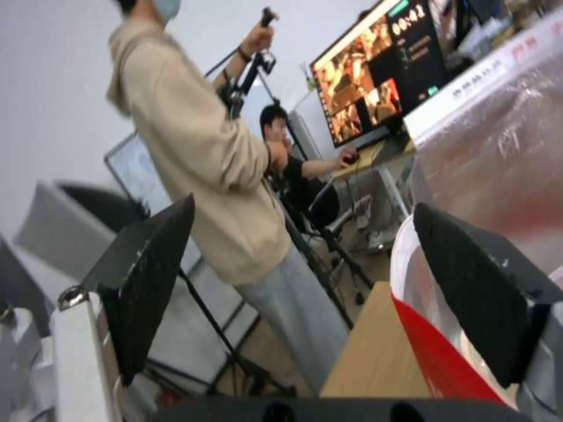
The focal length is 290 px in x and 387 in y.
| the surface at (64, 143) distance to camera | 2.23 metres. |
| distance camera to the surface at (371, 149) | 1.51 metres. |
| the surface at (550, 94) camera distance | 0.32 metres. |
